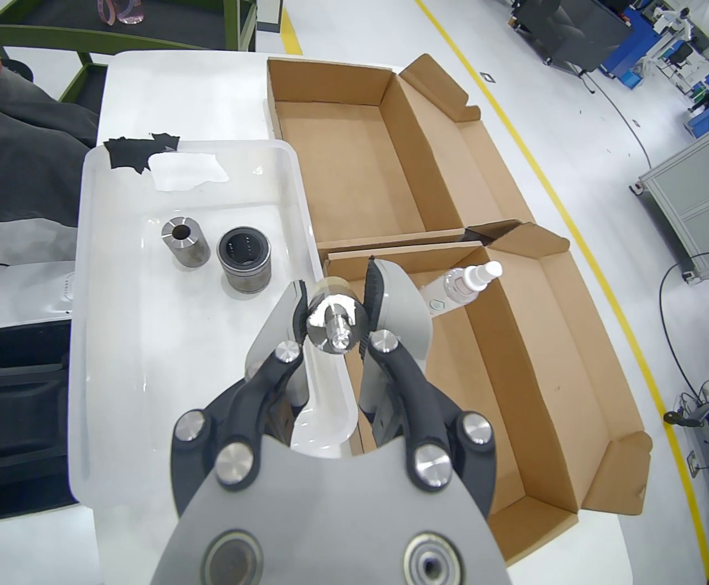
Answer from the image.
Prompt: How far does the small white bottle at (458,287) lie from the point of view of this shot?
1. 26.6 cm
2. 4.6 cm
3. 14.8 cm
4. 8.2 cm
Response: 1

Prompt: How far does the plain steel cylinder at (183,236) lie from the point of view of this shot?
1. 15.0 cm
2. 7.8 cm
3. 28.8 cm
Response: 3

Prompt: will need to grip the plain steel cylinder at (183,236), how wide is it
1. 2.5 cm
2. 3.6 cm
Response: 2

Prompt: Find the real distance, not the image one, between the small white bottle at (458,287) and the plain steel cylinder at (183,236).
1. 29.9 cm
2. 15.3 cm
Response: 1

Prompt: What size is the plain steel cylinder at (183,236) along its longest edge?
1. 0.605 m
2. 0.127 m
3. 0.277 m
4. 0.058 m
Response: 4

